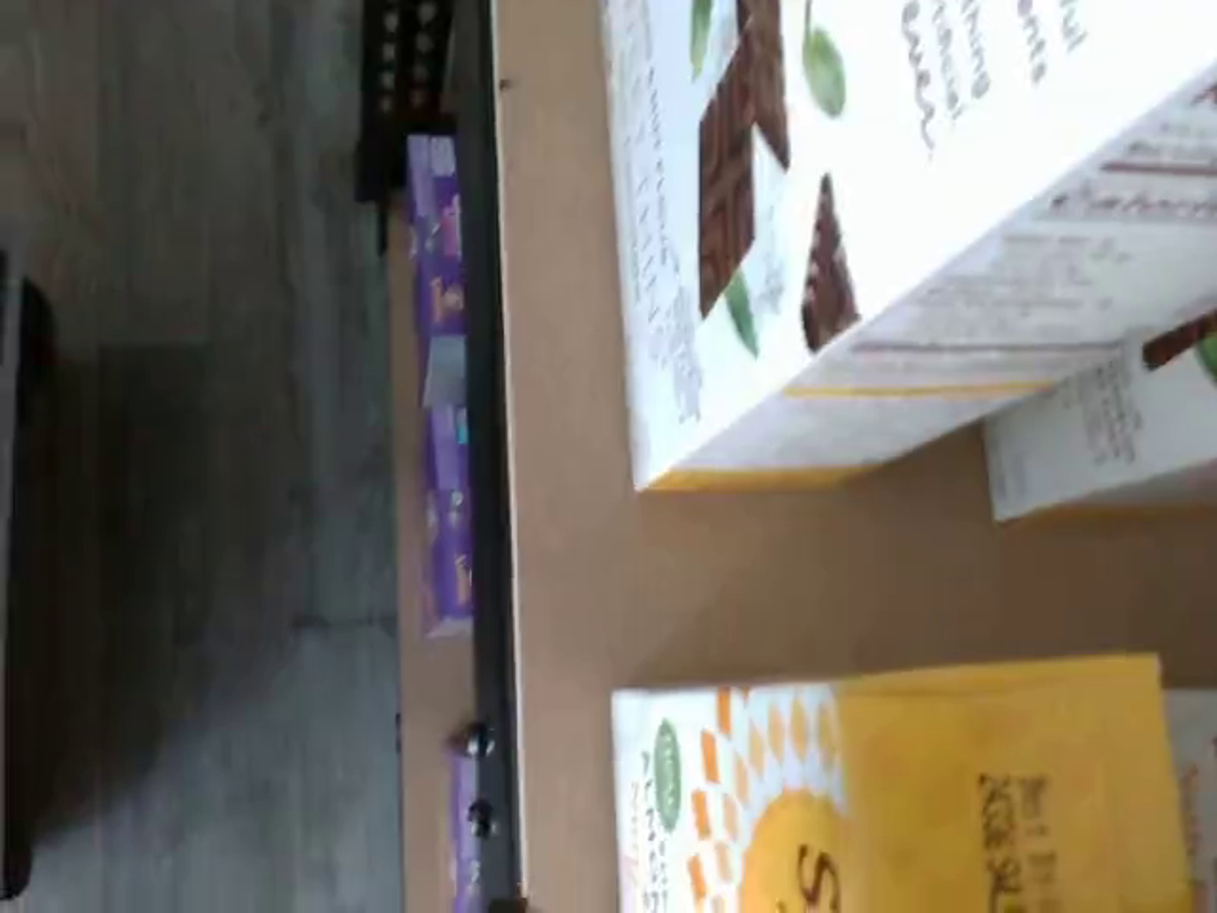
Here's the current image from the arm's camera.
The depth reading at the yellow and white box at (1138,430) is 0.238 m.
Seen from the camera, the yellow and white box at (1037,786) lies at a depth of 0.135 m.
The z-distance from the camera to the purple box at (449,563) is 0.713 m.
